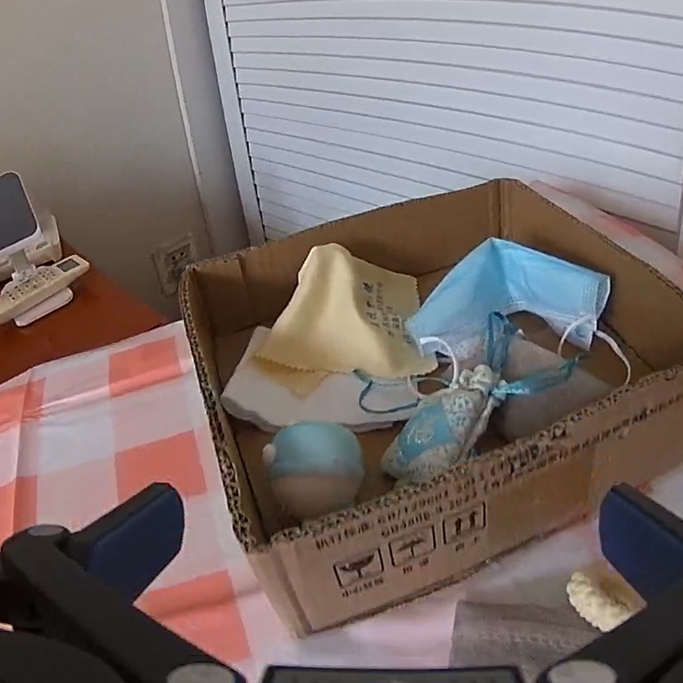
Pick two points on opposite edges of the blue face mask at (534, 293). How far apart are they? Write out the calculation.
Actual span ≈ 11.3 cm
Opposite edges: (422, 302), (610, 288)
Span in pixels = √((610 − 422)² + (302 − 288)²) = 189 px
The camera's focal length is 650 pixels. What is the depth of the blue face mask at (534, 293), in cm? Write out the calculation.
Depth = focal length × actual span / span in pixels = 650 × 11.3 / 189 = 38.9 cm
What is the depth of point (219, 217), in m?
1.082
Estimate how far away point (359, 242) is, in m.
0.461
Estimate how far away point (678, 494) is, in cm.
31.6
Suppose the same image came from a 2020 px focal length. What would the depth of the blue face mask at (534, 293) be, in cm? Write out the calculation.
Depth = focal length × actual span / span in pixels = 2020 × 11.3 / 189 = 120.8 cm
